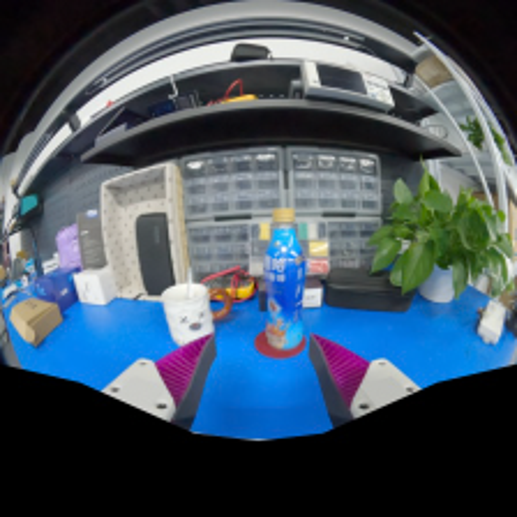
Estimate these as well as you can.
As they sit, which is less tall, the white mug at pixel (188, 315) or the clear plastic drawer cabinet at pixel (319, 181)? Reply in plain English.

The one that's less tall is the white mug.

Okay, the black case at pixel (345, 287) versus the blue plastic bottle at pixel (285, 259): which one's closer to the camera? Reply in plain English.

Out of the black case at pixel (345, 287) and the blue plastic bottle at pixel (285, 259), closest to the camera is the blue plastic bottle.

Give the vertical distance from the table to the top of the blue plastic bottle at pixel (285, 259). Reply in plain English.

The top of the blue plastic bottle at pixel (285, 259) is 214mm above the table.

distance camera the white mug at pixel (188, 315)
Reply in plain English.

From where the picture was taken, the white mug at pixel (188, 315) is about 291mm away.

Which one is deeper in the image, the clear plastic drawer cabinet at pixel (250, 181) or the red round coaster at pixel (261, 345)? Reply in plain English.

Between the clear plastic drawer cabinet at pixel (250, 181) and the red round coaster at pixel (261, 345), the one that lies farther from the camera is the clear plastic drawer cabinet.

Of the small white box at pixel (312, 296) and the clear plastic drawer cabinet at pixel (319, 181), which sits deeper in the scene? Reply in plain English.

When the small white box at pixel (312, 296) and the clear plastic drawer cabinet at pixel (319, 181) are compared by camera distance, the farther is the clear plastic drawer cabinet.

